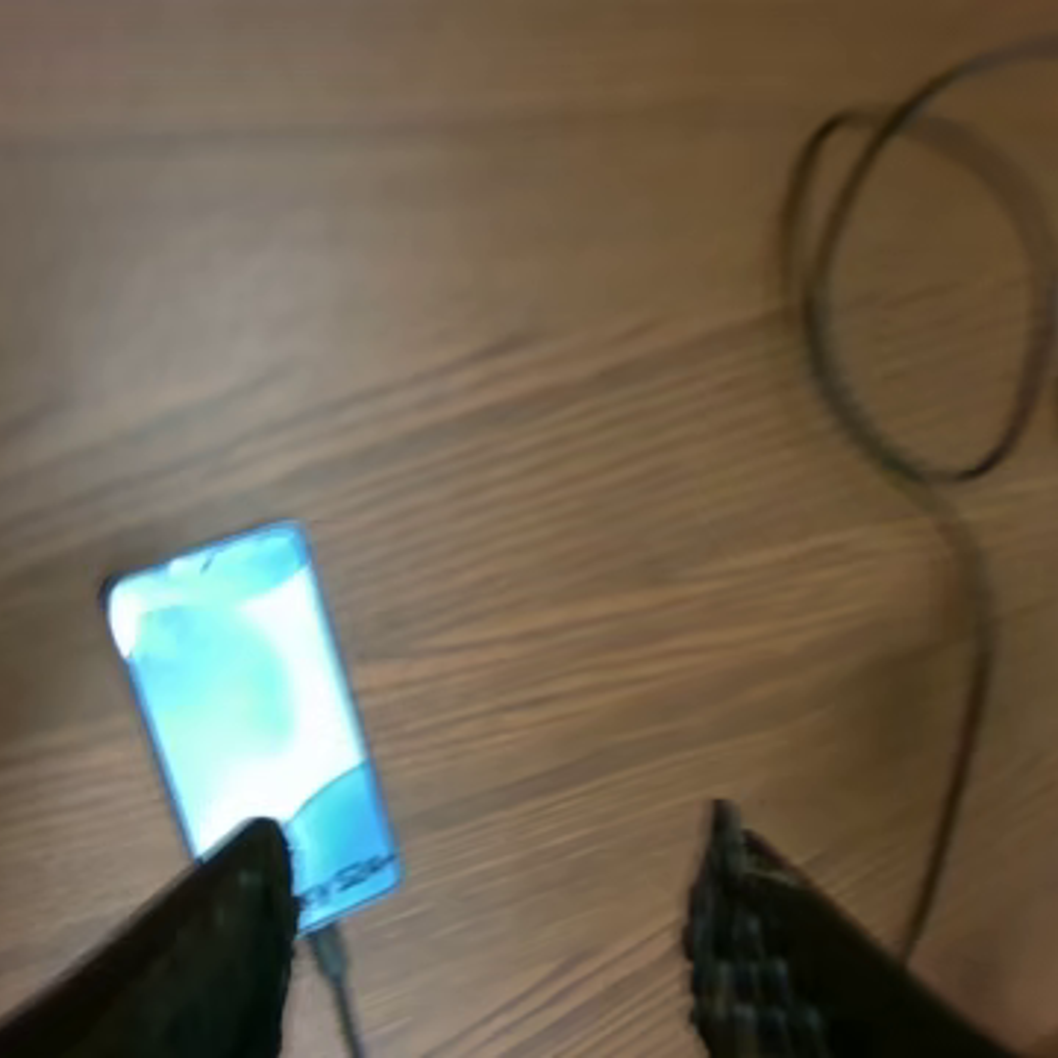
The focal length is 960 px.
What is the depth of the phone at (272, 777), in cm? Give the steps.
Actual size ≈ 15.8 cm
Edges: (197, 551), (322, 925)
Size in pixels = √((322 − 197)² + (925 − 551)²) = 394 px
Depth = focal length × actual size / size in pixels = 960 × 15.8 / 394 = 38.5 cm
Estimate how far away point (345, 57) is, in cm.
37.5
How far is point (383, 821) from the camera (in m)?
0.39
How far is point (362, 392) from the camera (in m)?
0.39
